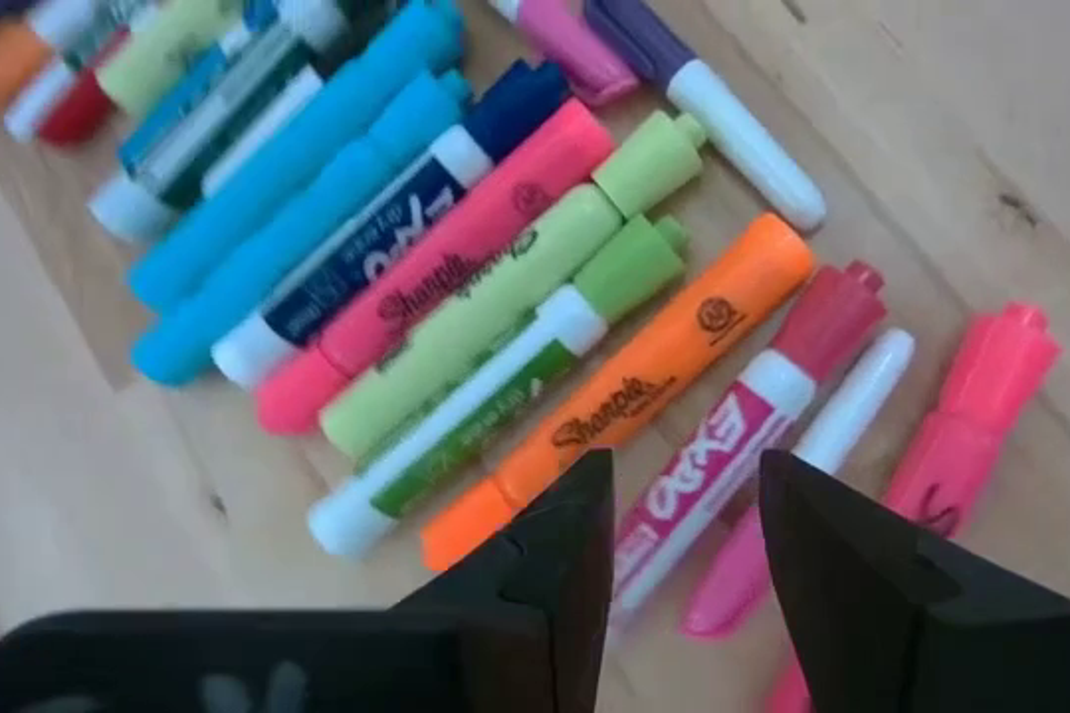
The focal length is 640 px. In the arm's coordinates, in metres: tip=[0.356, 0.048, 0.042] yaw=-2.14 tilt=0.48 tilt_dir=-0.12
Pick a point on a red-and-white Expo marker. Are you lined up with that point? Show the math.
Red-and-white Expo marker: pixel (704, 466)
Where the gripper would land: (708, 451)
Error right in the picture ≈ -0.001 m
Error up in the picture ≈ -0.003 m
Picture right, in the arm's axes = (cos(yaw), sin(yaw)) = (cos(-2.14), sin(-2.14)) = (-0.539, -0.842)
Picture up, in the arm's axes = (-sin(yaw), cos(yaw)) = (0.842, -0.539)
Move = error right × picture right + error up × picture up = -0.001 × (-0.539, -0.842) + (-0.003) × (0.842, -0.539) = (-0.002, 0.002) m
Goal = tip + move = (0.356, 0.048) + (-0.002, 0.002) = (0.354, 0.050) m
Distance to move = √((-0.002)² + 0.002²) = 0.003 m
Lined up (within 0.02 m)? 0.003 < 0.02, so yes
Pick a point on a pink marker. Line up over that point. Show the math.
Pink marker: pixel (979, 397)
Where the gripper would land: (708, 451)
Error right in the picture ≈ 0.058 m
Error up in the picture ≈ 0.012 m
Picture right, in the arm's axes = (cos(yaw), sin(yaw)) = (cos(-2.14), sin(-2.14)) = (-0.539, -0.842)
Picture up, in the arm's axes = (-sin(yaw), cos(yaw)) = (0.842, -0.539)
Move = error right × picture right + error up × picture up = 0.058 × (-0.539, -0.842) + 0.012 × (0.842, -0.539) = (-0.021, -0.055) m
Goal = tip + move = (0.356, 0.048) + (-0.021, -0.055) = (0.335, -0.007) m
Distance to move = √((-0.021)² + (-0.055)²) = 0.059 m
Already lined up (within 0.02 m)? 0.059 ≥ 0.02, so no
